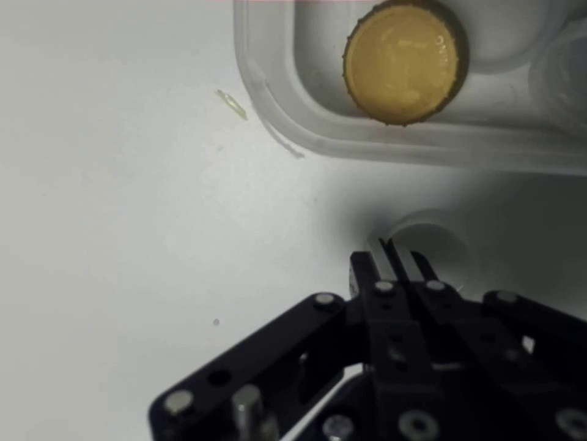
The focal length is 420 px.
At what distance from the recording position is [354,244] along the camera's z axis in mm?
171

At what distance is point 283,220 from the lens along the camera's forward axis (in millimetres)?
174

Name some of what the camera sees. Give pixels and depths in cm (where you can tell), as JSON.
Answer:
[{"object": "clear cap", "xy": [444, 248]}, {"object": "gold crown cap", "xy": [402, 64], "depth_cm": 13.0}, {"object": "clear container", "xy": [350, 144]}]

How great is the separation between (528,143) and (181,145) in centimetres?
13.1

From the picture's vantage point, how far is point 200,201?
17.8 centimetres

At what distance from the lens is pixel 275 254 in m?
0.179

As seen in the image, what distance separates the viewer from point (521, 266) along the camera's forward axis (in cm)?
16.1

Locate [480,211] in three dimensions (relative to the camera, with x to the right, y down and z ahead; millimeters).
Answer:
(71, -4, 157)

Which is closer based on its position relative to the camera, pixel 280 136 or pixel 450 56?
pixel 450 56

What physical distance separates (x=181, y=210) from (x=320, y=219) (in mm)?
60

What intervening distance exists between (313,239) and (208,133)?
2.38 inches

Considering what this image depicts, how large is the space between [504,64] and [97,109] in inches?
6.10

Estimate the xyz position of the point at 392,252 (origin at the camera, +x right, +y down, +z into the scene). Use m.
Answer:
(0.037, 0.012, 0.153)

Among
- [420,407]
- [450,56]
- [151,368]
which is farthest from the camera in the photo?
[151,368]

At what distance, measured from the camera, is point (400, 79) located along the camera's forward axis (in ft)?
0.433

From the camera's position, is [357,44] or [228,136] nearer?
[357,44]

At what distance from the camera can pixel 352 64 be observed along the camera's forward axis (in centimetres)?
13.6

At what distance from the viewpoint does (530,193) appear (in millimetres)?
152
